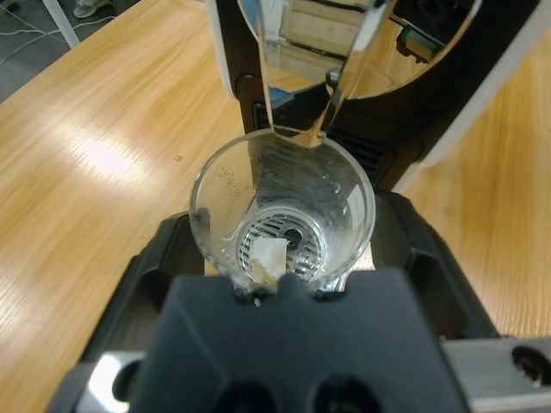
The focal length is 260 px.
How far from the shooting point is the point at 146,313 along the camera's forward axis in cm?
7.6

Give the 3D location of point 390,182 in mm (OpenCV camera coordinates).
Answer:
(53, -20, 125)

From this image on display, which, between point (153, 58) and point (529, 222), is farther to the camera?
point (153, 58)

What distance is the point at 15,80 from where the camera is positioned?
1376 millimetres

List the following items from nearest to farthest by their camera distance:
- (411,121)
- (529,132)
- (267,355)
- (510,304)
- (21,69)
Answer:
(267,355)
(411,121)
(510,304)
(529,132)
(21,69)

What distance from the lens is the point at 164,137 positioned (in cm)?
25.5

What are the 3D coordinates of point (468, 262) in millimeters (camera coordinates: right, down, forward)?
(152, 32, 207)

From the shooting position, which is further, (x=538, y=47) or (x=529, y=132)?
(x=538, y=47)

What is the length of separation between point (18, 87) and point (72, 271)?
1.90 meters

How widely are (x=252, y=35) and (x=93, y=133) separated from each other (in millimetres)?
242

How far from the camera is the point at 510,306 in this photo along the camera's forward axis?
193 mm

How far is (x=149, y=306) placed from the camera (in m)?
0.08

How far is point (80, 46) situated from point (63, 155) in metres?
0.18

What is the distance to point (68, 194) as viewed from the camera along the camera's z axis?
0.734 feet

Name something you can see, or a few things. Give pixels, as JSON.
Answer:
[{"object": "small clear glass", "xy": [283, 225]}]

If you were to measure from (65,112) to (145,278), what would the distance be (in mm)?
297

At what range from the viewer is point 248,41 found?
94mm

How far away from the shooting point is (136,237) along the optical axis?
0.21 meters
